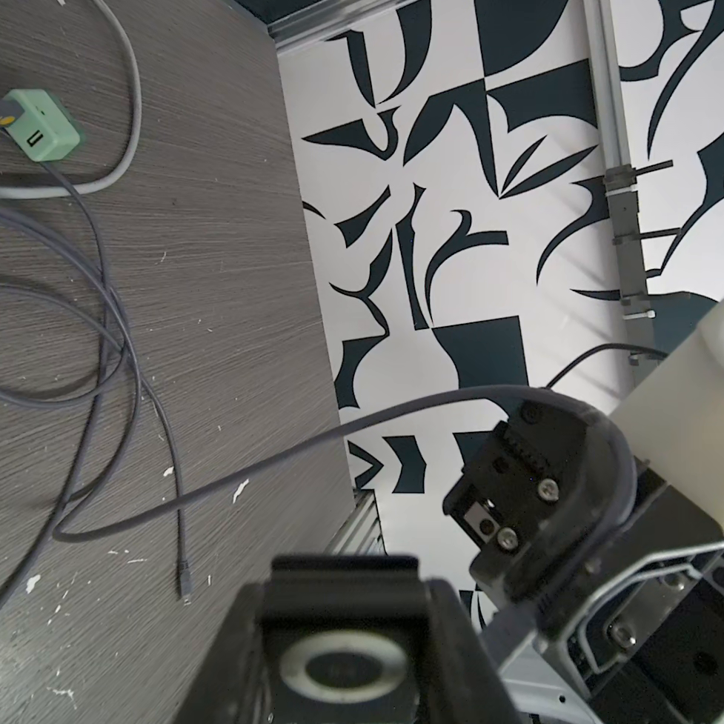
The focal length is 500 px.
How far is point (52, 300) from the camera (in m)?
0.360
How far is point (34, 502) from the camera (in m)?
0.342
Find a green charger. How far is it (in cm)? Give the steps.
Pixel: (48, 134)
Endpoints: (16, 142), (60, 104)
Size in the image = sqrt((60 - 16)^2 + (142 - 104)^2) = 58 px
Real size ≈ 4.2 cm
Depth = focal length * real size / size in the image = 500 * 4.2 / 58 = 36.2 cm
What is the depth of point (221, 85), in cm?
62.5
